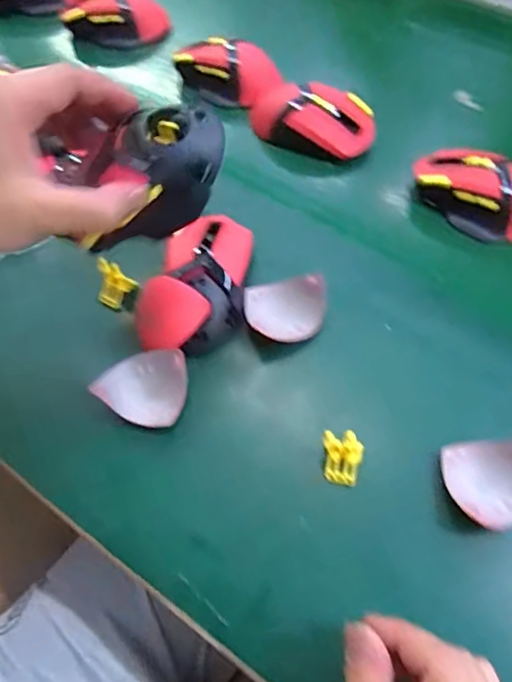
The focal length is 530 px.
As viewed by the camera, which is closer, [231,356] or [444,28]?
[231,356]

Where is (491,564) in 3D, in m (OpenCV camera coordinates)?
(0.148, 0.140, 0.326)

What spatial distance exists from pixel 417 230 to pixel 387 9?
38.2 cm

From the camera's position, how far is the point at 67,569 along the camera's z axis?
481mm

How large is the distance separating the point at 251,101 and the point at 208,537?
1.396 ft

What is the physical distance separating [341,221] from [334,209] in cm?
1.7

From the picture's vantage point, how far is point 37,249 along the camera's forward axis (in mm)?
462

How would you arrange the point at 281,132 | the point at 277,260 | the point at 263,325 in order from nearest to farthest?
the point at 263,325 < the point at 277,260 < the point at 281,132

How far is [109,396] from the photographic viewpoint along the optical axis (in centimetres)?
36.8

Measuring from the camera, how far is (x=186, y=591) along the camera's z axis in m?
0.322

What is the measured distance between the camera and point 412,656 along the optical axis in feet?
0.808

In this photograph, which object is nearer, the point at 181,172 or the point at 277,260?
the point at 181,172

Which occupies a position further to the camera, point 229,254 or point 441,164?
point 441,164

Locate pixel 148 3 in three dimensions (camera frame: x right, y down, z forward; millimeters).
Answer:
(-121, -381, 623)

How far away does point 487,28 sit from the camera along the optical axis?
626mm

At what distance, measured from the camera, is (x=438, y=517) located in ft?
1.130

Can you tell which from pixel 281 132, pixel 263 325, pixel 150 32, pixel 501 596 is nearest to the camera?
pixel 501 596

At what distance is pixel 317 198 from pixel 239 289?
14.2cm

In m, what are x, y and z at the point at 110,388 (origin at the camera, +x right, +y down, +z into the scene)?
(-0.100, 0.033, 0.370)

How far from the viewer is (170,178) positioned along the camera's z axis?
32.2 cm

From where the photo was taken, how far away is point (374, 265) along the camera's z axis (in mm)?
432

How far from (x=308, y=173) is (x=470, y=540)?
34.3cm

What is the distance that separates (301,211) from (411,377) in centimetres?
18.8
